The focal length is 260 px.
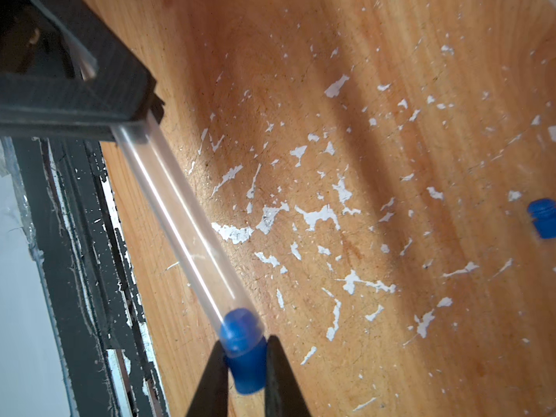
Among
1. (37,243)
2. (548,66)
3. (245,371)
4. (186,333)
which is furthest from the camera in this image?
(37,243)

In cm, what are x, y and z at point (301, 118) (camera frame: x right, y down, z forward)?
(1.8, -6.8, 21.4)

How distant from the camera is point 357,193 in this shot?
210 mm

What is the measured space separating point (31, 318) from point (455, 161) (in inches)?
17.48

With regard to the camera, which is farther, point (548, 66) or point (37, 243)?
point (37, 243)

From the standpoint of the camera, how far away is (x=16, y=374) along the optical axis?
28.5 centimetres

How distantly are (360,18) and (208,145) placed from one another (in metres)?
0.151

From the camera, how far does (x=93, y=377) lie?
0.866 ft

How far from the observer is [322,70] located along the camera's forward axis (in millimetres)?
210

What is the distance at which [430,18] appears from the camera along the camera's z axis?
19.6 cm

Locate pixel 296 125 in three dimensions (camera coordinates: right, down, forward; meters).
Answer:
(0.014, -0.063, 0.215)

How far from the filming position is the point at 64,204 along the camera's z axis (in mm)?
259

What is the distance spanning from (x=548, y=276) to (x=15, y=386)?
0.526 meters

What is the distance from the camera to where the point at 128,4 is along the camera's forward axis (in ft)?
0.777

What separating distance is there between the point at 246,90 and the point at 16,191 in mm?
292

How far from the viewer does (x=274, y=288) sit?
0.224m

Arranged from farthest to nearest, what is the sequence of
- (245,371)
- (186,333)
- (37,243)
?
(37,243) → (186,333) → (245,371)

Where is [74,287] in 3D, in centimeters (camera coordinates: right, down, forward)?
(-22.3, 8.0, 26.3)

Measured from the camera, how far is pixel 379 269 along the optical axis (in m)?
0.210

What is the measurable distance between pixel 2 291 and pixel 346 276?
39.7 cm

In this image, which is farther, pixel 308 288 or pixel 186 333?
pixel 186 333

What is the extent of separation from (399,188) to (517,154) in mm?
72

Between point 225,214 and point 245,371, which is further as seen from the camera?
point 225,214
